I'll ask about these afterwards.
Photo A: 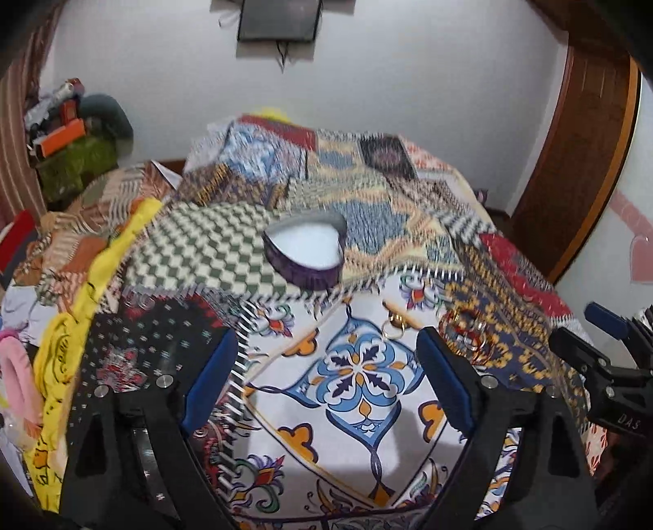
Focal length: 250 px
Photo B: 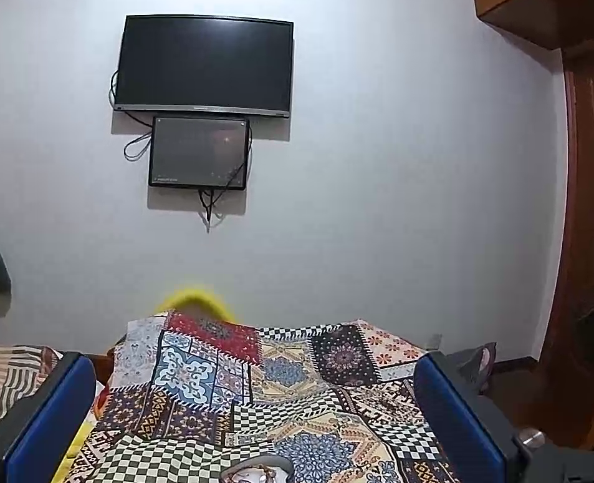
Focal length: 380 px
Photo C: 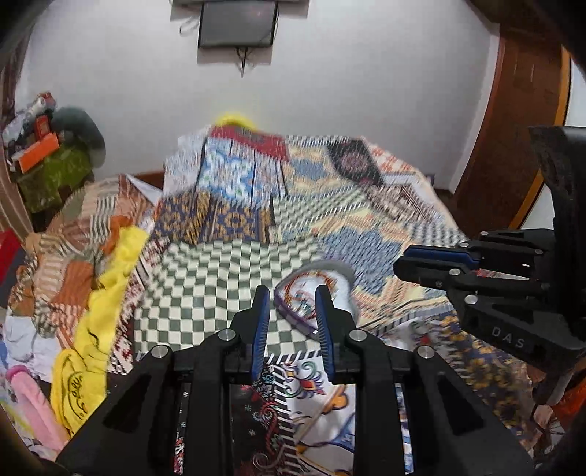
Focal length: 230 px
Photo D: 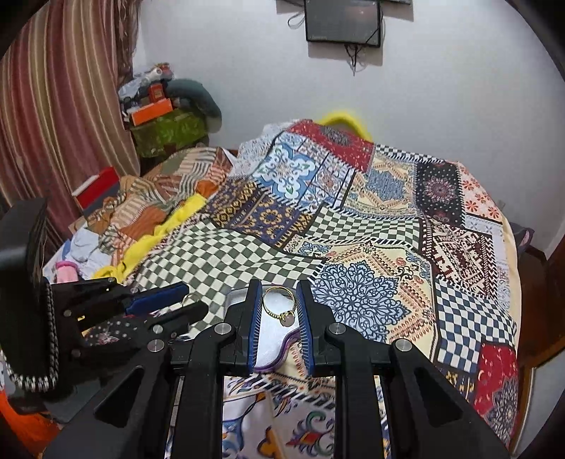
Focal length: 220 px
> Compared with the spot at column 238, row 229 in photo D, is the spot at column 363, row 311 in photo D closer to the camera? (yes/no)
yes
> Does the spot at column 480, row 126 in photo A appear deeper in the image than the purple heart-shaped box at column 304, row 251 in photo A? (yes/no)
yes
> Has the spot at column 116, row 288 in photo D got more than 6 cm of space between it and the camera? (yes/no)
yes
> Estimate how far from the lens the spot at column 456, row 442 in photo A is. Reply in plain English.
Depth: 10.9 cm.
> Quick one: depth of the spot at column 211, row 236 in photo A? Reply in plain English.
About 29.3 cm.
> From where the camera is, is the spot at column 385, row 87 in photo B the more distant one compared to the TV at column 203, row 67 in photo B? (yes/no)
yes
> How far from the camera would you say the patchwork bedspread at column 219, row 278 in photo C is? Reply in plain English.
Looks like 27.5 cm.
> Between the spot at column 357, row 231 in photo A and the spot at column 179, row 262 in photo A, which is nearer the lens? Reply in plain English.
The spot at column 179, row 262 in photo A is closest.
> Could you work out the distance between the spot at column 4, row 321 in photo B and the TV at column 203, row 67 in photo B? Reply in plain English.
Close to 150.7 cm.
